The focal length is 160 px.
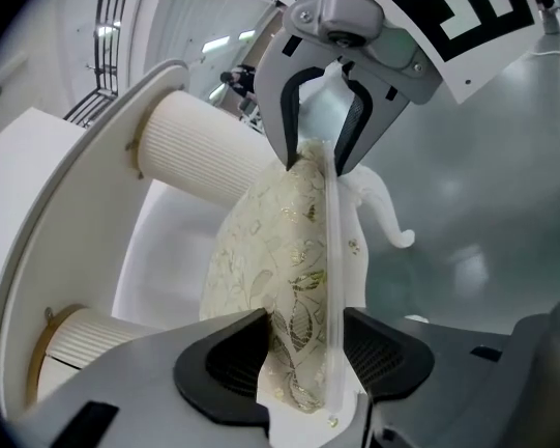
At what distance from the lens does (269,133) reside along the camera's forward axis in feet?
0.419

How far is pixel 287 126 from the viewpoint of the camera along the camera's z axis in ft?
0.403

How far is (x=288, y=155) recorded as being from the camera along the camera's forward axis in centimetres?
13.1

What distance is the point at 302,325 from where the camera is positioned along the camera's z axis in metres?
0.077

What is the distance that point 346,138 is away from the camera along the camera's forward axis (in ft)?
0.418

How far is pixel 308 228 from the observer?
0.324 feet

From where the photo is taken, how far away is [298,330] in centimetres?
7.7

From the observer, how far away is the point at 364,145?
12.0 cm

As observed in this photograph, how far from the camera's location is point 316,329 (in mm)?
75
